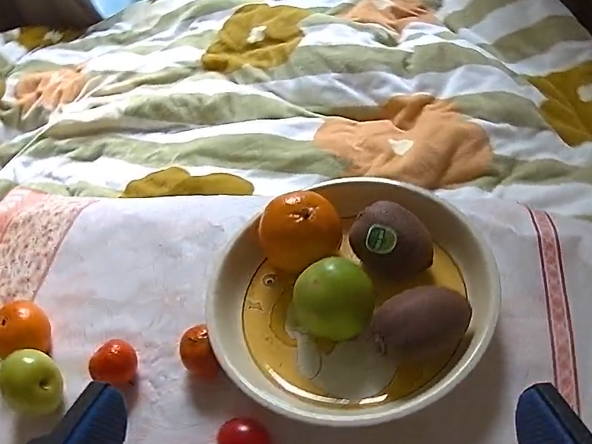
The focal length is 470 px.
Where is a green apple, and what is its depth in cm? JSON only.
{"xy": [331, 293], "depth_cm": 28.8}
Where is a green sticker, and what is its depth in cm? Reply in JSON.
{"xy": [382, 238], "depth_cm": 31.7}
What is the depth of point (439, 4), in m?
1.030
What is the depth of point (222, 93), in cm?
85.7
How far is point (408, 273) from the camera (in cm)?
32.1
